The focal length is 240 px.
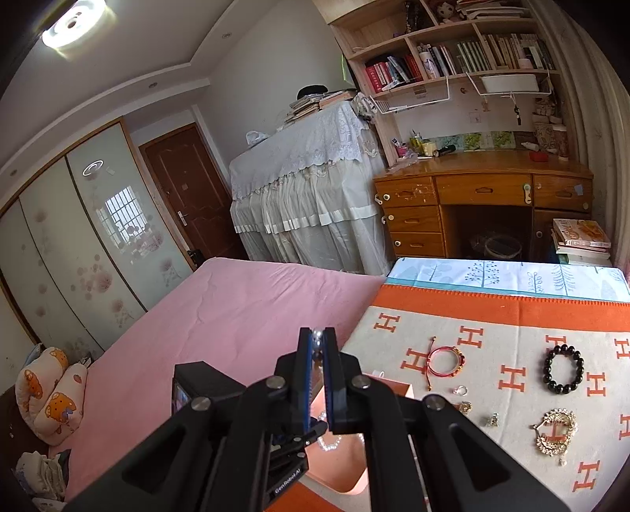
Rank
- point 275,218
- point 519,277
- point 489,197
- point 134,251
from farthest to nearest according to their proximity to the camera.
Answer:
point 134,251, point 275,218, point 489,197, point 519,277

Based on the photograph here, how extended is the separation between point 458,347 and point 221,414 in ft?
1.303

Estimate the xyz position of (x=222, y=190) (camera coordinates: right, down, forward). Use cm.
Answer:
(-133.0, -116.0, 312.1)

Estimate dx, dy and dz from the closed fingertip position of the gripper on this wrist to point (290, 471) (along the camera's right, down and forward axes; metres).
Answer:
(-0.021, 0.122, 0.012)

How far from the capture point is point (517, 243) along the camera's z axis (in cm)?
100.1

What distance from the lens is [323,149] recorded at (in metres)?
1.332

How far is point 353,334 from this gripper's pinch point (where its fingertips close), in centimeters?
36.8

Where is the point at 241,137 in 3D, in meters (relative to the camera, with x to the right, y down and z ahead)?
(-0.872, -1.569, 2.421)

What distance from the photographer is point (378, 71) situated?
1067 millimetres

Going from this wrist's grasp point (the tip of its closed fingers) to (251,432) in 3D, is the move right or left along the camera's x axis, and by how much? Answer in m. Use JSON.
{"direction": "left", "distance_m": 0.019}

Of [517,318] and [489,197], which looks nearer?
[517,318]

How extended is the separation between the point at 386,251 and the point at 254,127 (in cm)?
194.6

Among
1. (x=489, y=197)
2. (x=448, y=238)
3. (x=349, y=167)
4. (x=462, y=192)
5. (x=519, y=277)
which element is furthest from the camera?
(x=349, y=167)

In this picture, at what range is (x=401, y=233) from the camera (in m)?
1.307

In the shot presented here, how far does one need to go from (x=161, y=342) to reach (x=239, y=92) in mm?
2515

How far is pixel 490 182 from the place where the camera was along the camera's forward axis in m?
0.806

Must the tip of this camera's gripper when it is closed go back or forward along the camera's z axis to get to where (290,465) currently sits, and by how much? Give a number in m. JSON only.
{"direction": "forward", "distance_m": 0.021}

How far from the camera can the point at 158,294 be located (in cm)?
213.7

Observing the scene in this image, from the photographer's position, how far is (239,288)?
1.175 meters

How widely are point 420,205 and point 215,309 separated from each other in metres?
1.155

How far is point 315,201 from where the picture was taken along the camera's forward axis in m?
1.435

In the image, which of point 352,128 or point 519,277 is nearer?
point 519,277

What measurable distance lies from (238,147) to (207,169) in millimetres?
686

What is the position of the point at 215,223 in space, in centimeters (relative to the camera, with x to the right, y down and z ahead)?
(-140.2, -66.7, 310.7)

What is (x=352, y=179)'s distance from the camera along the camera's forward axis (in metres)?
1.288

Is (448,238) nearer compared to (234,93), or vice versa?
(448,238)

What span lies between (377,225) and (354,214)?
0.635ft
